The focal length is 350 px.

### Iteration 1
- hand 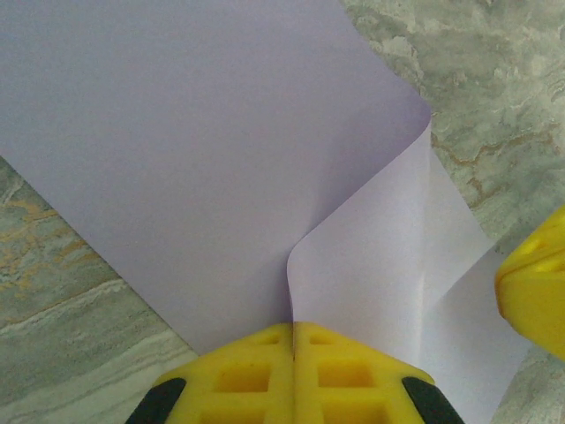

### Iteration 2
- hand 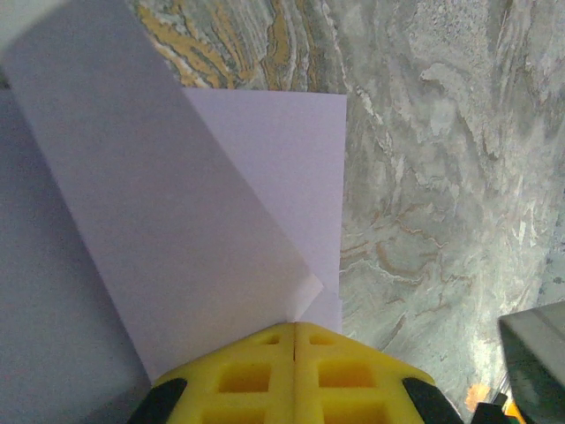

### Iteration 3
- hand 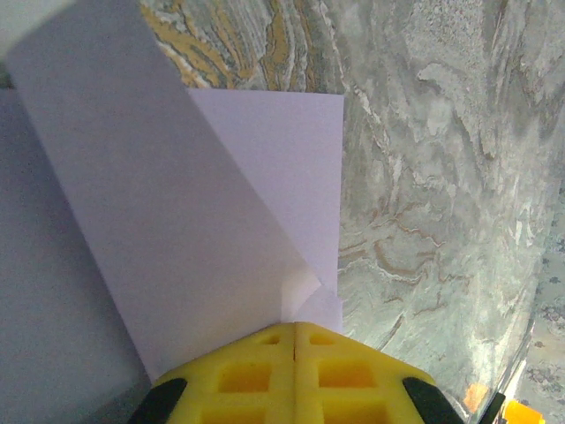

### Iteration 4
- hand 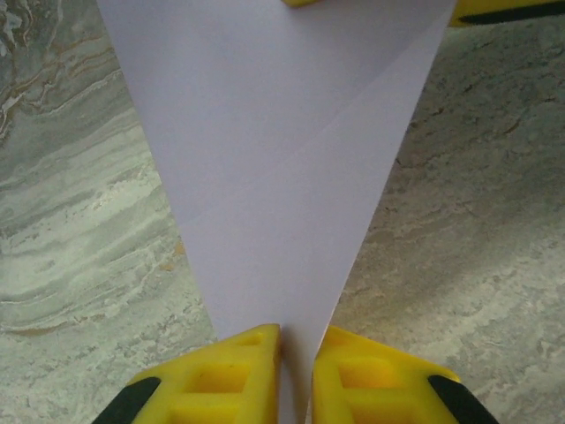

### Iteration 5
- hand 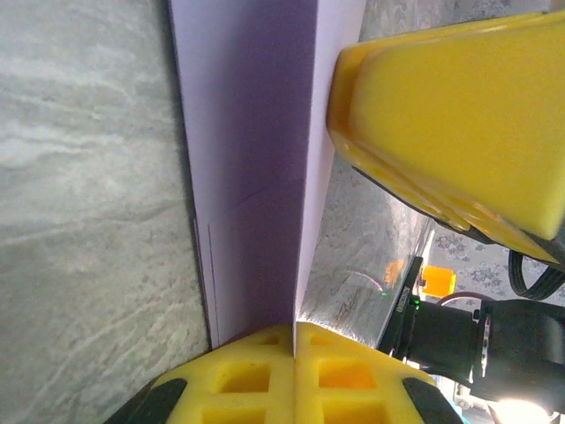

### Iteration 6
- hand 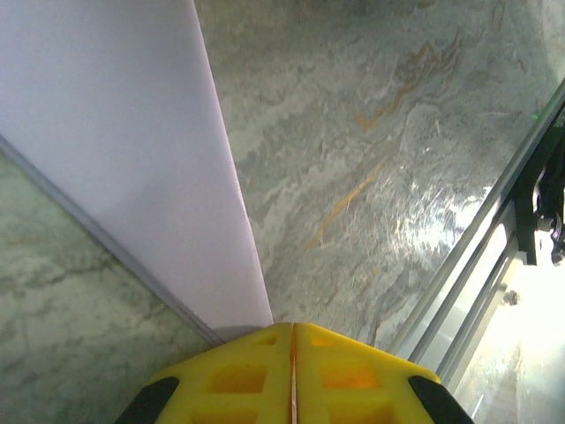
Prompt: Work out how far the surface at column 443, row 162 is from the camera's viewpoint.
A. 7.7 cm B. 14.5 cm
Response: B

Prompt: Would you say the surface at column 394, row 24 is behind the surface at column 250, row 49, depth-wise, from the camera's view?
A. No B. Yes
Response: B

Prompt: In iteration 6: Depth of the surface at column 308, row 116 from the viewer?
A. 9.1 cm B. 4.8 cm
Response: A

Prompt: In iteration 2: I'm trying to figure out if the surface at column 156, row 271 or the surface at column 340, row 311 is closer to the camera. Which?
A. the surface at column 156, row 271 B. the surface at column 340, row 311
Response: A

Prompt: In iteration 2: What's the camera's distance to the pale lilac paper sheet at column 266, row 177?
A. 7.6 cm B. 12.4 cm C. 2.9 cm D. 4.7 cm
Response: A

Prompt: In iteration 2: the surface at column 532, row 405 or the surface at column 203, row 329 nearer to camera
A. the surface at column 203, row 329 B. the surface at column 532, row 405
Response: A

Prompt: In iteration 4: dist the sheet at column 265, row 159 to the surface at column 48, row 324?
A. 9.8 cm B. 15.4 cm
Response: A

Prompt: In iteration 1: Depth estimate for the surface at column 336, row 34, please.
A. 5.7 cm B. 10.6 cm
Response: B

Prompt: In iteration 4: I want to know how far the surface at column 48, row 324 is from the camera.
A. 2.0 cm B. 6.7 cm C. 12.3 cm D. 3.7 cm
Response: C

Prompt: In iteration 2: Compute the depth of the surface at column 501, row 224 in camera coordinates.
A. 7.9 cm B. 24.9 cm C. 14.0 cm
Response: B

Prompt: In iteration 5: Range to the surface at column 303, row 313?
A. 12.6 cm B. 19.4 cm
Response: A

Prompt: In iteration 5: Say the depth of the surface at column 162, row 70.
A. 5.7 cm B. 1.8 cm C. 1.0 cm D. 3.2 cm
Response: A

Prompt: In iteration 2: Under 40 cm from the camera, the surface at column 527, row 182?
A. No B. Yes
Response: B

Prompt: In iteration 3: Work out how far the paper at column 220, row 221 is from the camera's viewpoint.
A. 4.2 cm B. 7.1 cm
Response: B

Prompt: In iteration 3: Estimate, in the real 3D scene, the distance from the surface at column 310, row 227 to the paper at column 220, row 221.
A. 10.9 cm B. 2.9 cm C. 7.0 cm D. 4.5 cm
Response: B

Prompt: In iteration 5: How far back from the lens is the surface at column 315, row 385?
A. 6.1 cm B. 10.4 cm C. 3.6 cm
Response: A

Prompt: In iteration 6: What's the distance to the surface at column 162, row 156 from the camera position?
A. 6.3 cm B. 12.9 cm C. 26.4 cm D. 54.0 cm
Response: A

